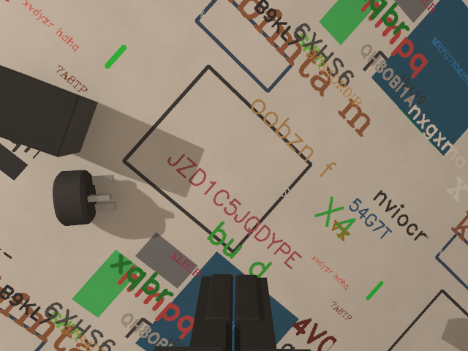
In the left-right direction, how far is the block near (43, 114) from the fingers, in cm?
left by 12.3
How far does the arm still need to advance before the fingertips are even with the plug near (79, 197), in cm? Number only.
9.4
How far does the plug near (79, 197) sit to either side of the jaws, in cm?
left by 11.1
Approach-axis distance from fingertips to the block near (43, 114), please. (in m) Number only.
0.084
